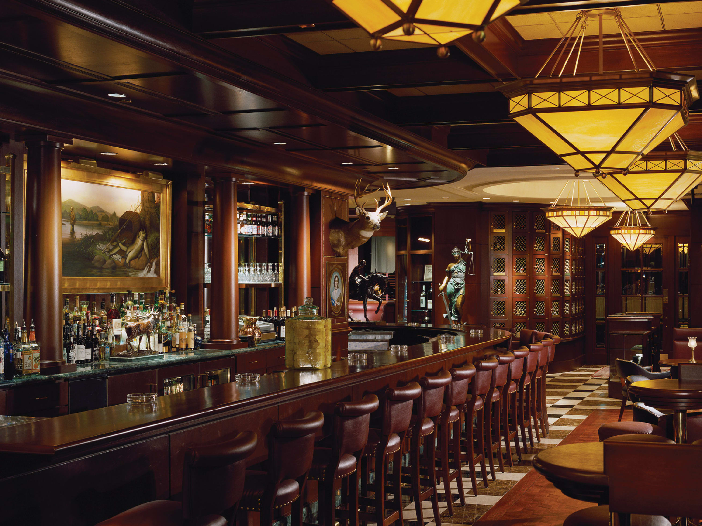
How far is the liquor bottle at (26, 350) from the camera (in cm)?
505.1
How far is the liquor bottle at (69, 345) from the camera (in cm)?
587.9
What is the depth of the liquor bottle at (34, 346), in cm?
512.5
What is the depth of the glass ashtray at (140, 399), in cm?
354.1
